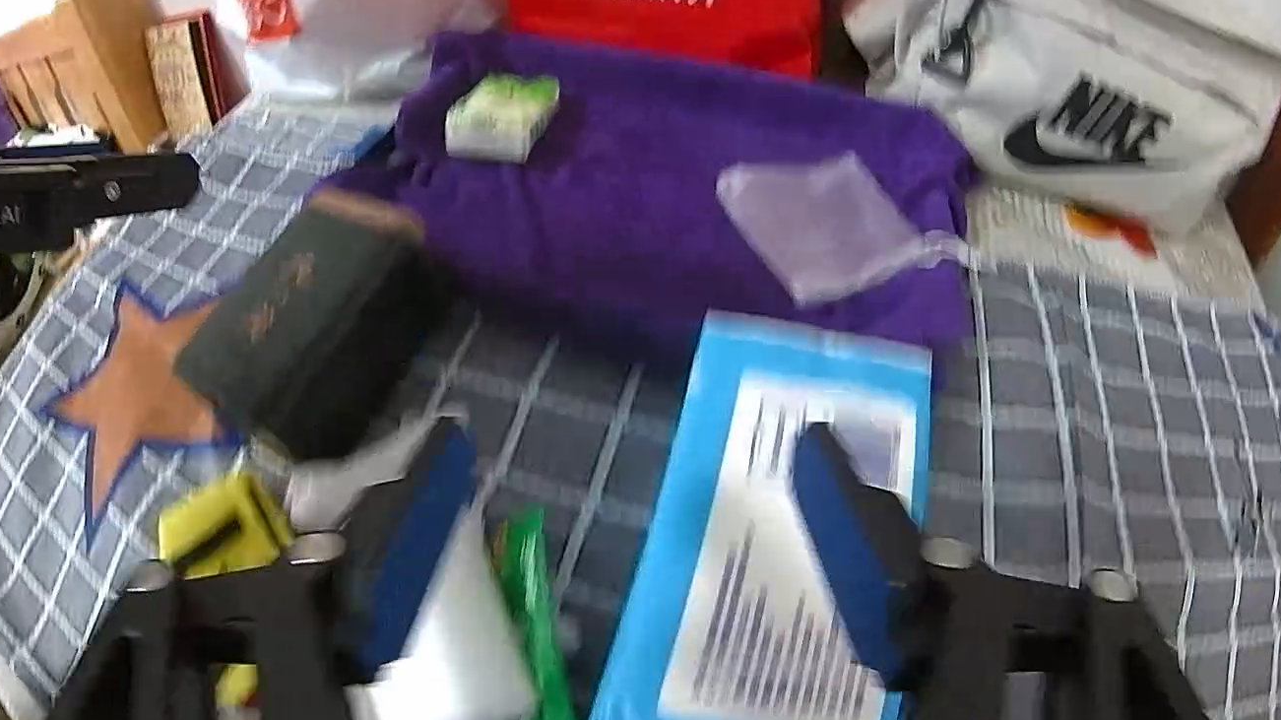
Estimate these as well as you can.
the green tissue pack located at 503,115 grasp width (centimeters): 6.5
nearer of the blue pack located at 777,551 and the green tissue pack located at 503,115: blue pack
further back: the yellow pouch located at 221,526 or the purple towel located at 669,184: purple towel
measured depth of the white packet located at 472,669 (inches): 5.9
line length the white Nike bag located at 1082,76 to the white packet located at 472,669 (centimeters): 41.6
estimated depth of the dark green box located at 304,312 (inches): 8.9
